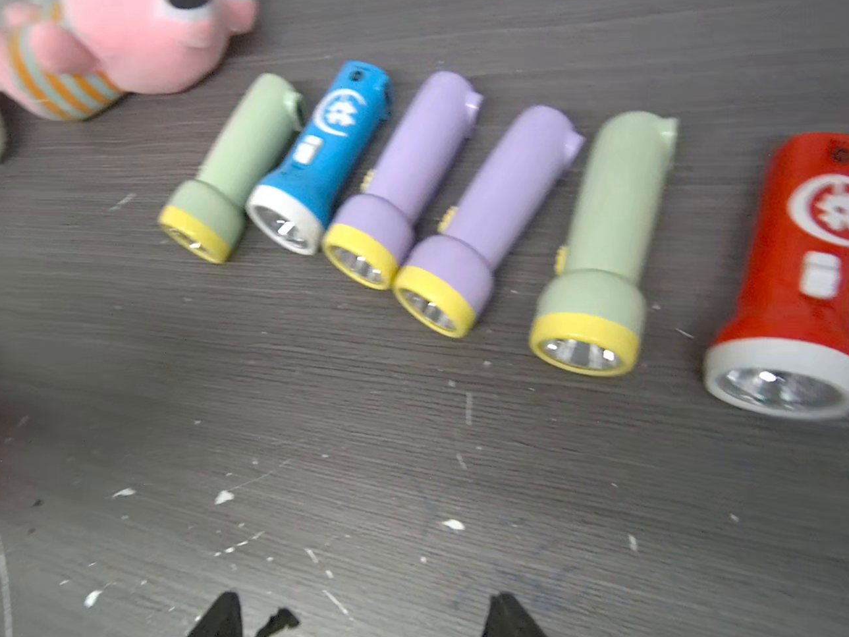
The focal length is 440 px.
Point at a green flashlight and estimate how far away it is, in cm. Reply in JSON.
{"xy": [589, 317], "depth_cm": 18.9}
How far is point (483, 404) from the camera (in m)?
0.237
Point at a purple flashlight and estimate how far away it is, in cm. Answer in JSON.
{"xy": [444, 284], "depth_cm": 21.2}
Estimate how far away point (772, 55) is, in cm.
23.5
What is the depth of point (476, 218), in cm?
22.2
